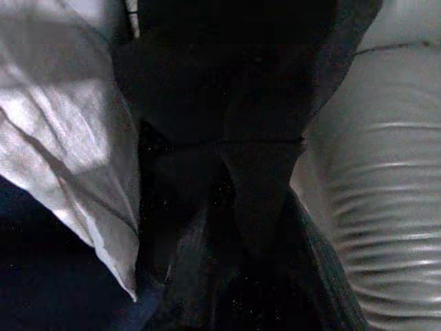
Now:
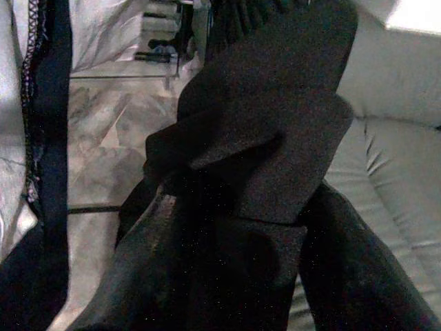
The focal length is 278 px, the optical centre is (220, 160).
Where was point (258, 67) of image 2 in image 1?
moved
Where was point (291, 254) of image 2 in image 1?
on the gripper
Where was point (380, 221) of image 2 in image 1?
out of view
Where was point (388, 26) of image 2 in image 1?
out of view
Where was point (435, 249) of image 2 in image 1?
out of view
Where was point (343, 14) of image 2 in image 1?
moved
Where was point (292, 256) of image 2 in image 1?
on the gripper
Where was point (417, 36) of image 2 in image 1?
out of view
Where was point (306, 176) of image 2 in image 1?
on the gripper
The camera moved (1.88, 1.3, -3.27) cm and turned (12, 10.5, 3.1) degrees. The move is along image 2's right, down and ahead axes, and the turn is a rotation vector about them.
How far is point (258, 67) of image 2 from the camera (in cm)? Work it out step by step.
Match in image 1: it moved, so can't triangulate
Estimated depth ≈ 7.9 cm
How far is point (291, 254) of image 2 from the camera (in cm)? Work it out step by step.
Match in image 1: it moves with the camera, so can't triangulate
Estimated depth ≈ 6.8 cm
